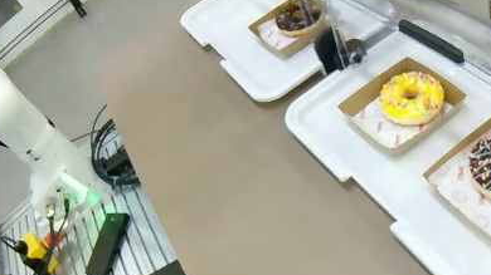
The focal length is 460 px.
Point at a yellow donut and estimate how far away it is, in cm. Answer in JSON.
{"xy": [413, 94], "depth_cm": 64.4}
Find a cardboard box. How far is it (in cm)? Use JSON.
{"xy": [407, 136], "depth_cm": 61.7}
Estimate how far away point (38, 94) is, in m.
2.924
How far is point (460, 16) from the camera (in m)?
0.479
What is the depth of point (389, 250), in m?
0.550
